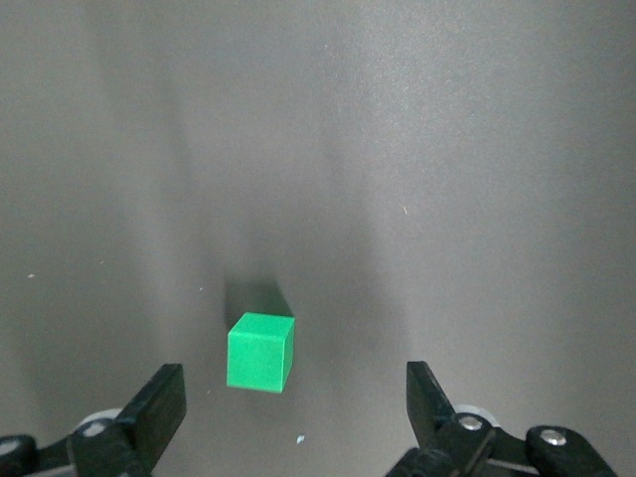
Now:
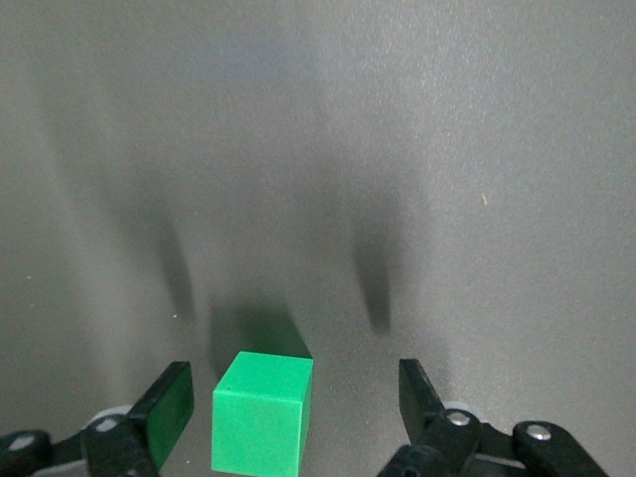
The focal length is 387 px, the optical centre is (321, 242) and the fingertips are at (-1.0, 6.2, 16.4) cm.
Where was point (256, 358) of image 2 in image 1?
[256, 317]
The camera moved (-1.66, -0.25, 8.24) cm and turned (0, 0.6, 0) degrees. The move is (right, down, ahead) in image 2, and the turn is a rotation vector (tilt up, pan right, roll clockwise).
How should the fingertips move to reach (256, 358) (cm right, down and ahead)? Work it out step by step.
Match in image 1: (256, 317)
Lens distortion: small
Corrected for the turn = (256, 317) rotated by (0, -0.6, 0) degrees = (252, 317)
Shift in y = 317 − 358 = -41 px
Pixels from centre = 317 − 242 = 75 px
Depth = (focal length × move down − pixels from centre × move ahead) ÷ shift = (387 × (-0.25) − 75 × 8.24) ÷ (-41) = (-96.75 − 618) ÷ (-41) = -714.75 ÷ (-41) = 17.4 cm
Right of the camera = (x − centre x) × depth ÷ focal length = (256 − 321) × 17.4 ÷ 387 = -2.9 cm
Down from the camera = (y − centre y) × depth ÷ focal length = (358 − 242) × 17.4 ÷ 387 = 5.2 cm
Offset = (right, down, depth) − fingertips = (-2.9, 5.2, 17.4) − (-1.0, 6.2, 16.4) = (-1.9, -1.0, 1.0) cm
Is that point where the fingertips would close? maybe
